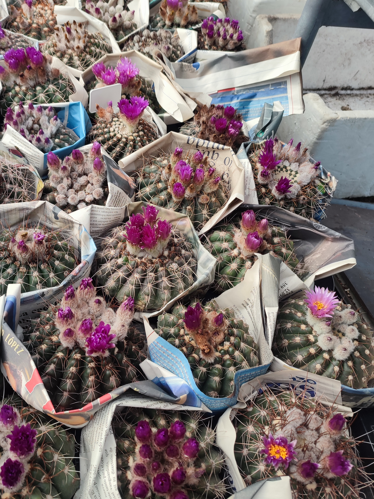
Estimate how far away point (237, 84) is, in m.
0.821
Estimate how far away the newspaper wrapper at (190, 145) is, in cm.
71.2
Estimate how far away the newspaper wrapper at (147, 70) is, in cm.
82.4
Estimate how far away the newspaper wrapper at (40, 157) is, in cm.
73.4
